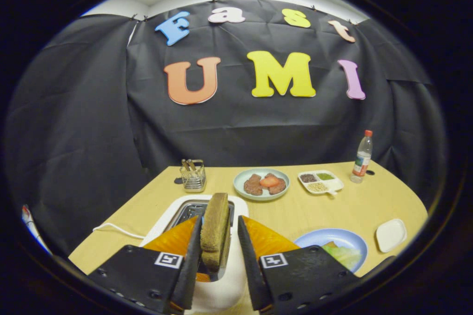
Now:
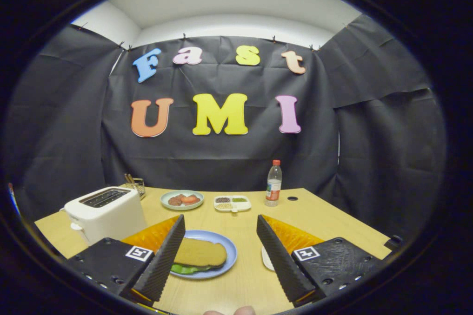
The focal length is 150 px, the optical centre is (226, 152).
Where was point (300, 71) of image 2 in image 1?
[351, 39]
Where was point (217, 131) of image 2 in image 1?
[282, 93]
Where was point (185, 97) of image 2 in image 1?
[236, 55]
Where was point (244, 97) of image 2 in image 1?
[307, 57]
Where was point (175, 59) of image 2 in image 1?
[210, 18]
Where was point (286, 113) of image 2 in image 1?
[350, 77]
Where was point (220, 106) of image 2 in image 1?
[282, 65]
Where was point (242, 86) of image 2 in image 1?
[300, 46]
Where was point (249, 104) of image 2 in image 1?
[312, 64]
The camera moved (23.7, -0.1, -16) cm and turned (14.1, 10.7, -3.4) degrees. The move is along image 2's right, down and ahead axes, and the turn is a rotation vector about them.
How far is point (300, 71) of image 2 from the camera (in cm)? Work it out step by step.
Match in image 1: (351, 39)
Lens distortion: too large to triangulate
Estimated depth ≈ 89.8 cm
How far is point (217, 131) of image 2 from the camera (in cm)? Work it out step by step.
Match in image 1: (282, 93)
Lens distortion: too large to triangulate
Estimated depth ≈ 96.5 cm
